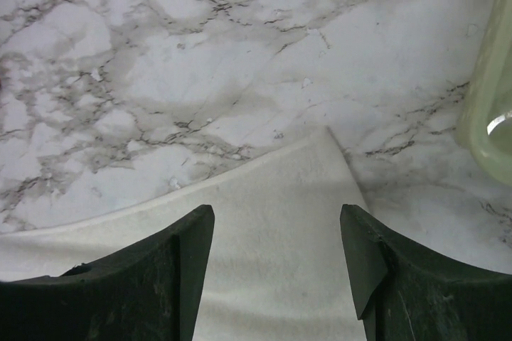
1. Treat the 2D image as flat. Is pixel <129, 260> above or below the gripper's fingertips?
below
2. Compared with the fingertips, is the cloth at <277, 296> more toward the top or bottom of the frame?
bottom
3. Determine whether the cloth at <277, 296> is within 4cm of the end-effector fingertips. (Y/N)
N
